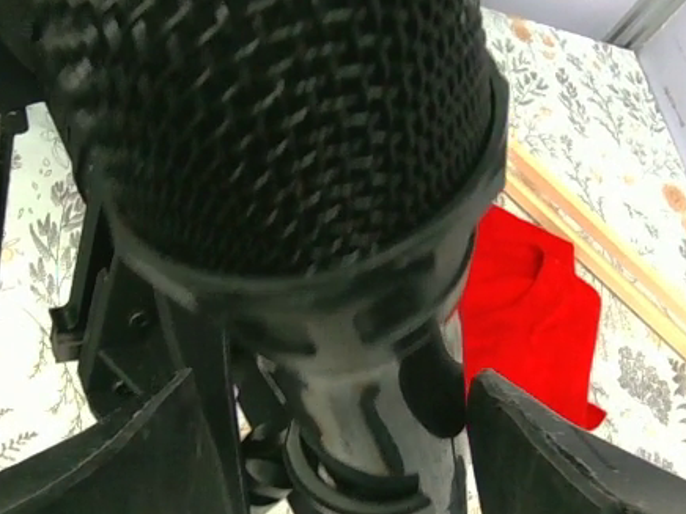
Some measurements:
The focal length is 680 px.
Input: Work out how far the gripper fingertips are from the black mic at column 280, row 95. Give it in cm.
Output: 8.5 centimeters.
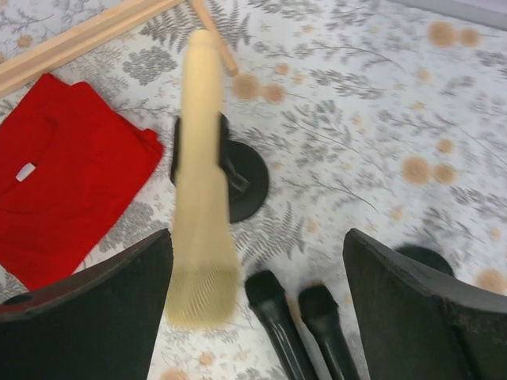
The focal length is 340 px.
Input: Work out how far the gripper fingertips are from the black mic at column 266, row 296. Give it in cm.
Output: 28.4 centimeters.
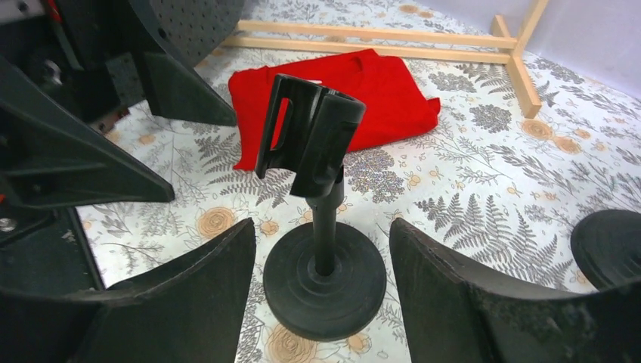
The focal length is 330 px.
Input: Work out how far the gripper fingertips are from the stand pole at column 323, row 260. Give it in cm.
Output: 12.1 centimeters.
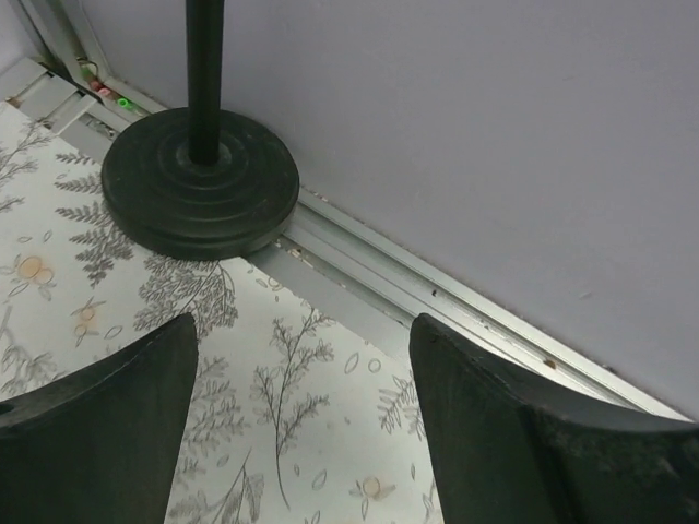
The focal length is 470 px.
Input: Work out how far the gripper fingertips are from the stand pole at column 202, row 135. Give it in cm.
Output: 13.8 centimeters.
